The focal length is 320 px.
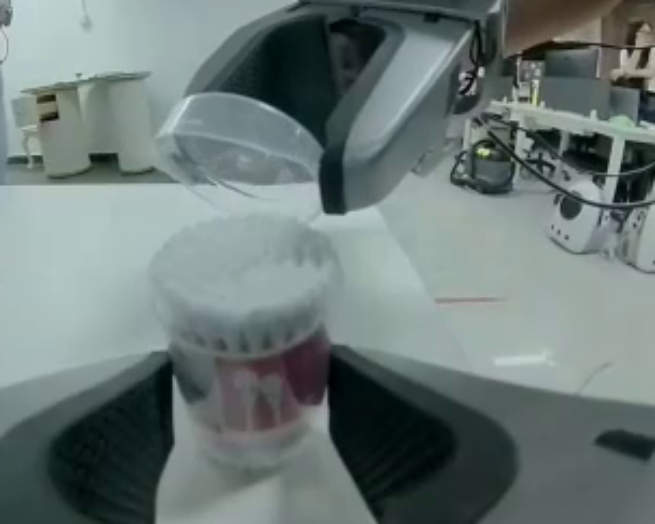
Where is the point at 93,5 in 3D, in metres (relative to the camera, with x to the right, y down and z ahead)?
(-1.938, -2.194, 1.753)

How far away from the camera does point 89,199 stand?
339 millimetres

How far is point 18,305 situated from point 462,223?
2.249 meters

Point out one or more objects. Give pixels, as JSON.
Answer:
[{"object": "clear plastic lid", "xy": [242, 145]}]

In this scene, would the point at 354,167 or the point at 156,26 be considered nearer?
the point at 354,167

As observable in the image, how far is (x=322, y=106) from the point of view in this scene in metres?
0.169

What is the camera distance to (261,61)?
0.461ft

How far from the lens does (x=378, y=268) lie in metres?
0.269

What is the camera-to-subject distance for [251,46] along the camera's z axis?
0.439 feet

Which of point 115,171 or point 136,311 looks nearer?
point 136,311

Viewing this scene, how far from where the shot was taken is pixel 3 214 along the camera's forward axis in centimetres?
27.4

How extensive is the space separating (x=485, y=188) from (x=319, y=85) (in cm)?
286.5

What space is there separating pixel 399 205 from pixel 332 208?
2.280 metres

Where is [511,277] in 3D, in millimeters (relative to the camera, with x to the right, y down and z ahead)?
(934, 98, 1635)

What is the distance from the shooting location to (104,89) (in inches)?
82.79

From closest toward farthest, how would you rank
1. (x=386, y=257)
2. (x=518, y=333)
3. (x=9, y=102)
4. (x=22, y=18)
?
(x=386, y=257) < (x=518, y=333) < (x=22, y=18) < (x=9, y=102)

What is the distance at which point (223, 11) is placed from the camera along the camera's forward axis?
198.9 centimetres

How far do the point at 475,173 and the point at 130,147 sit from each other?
282.7 cm
